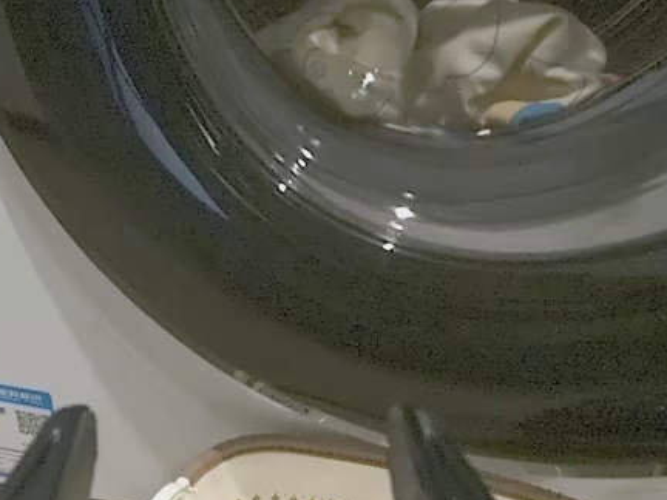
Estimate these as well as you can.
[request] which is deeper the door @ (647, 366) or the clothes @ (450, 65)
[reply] clothes
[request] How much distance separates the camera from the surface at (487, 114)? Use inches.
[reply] 17.8
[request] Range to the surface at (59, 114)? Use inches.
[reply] 13.3
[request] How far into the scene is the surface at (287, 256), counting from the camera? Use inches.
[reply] 15.2
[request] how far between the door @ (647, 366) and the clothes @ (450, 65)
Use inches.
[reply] 7.7
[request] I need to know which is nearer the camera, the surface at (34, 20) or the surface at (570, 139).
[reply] surface at (34, 20)
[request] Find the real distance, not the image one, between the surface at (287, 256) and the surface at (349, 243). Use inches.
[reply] 1.3
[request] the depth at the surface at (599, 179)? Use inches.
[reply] 15.4
